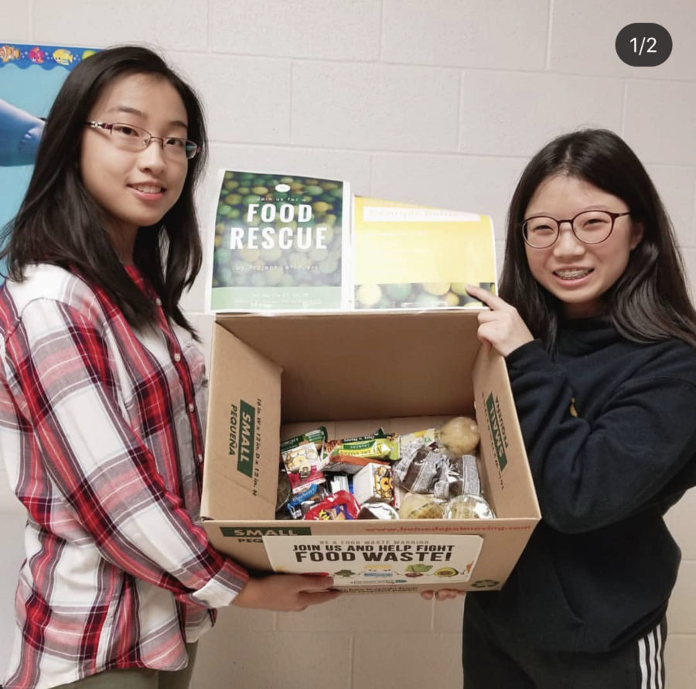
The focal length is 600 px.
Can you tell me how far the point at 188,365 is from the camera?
0.93 meters

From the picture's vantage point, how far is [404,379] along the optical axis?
3.44ft

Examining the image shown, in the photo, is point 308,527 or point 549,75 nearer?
point 308,527

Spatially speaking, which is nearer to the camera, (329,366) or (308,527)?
(308,527)

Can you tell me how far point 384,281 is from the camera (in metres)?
0.86

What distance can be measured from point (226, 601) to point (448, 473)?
399 millimetres

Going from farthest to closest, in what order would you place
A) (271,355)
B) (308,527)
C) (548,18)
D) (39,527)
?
(548,18) → (271,355) → (39,527) → (308,527)

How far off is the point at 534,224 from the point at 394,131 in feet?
2.25

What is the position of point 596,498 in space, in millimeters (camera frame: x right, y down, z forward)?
(300, 186, 719)

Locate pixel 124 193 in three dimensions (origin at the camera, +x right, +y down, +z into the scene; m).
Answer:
(-0.31, -0.21, 0.82)

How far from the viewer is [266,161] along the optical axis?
56.9 inches

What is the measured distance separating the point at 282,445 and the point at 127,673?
0.42 m

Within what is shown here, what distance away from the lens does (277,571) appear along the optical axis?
0.80 metres

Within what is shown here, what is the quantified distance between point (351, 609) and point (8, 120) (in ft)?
4.85

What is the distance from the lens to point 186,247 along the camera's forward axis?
3.42ft

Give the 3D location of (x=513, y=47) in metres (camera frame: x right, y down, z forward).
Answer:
(0.40, -0.71, 1.43)

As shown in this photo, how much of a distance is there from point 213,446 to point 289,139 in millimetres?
928

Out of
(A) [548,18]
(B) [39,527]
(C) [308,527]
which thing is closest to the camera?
(C) [308,527]

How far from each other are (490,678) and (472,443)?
370 mm

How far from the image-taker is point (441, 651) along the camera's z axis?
1591 mm

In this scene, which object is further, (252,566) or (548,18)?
(548,18)

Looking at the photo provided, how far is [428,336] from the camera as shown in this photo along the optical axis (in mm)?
930

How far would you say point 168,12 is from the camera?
4.51 feet
